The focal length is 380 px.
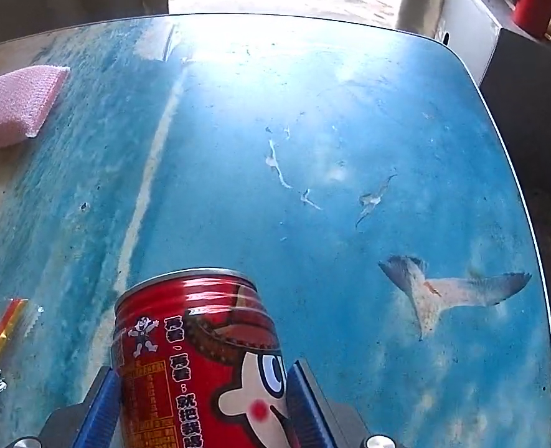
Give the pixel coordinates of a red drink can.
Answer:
[214, 411]

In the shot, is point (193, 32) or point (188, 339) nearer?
point (188, 339)

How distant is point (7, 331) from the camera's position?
6.50 inches

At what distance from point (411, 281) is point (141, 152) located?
18.8 cm

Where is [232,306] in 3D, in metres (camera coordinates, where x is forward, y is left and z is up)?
(0.120, 0.013, -0.026)

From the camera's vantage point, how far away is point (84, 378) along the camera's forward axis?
0.164m

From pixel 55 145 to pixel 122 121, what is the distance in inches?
2.15

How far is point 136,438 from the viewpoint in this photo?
0.324 feet

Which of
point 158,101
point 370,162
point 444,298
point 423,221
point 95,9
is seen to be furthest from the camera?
point 95,9

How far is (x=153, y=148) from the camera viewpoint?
0.814 feet

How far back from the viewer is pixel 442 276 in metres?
0.208

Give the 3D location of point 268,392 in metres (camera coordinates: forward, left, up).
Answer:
(0.109, 0.001, -0.051)

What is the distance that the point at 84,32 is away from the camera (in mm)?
353

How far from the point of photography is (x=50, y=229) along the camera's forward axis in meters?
0.210

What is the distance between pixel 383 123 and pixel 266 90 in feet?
0.298

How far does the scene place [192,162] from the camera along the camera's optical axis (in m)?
0.242

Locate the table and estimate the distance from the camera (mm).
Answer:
[391, 118], 277 mm

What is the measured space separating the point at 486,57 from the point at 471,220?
2.151 ft

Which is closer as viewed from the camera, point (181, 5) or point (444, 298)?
point (444, 298)
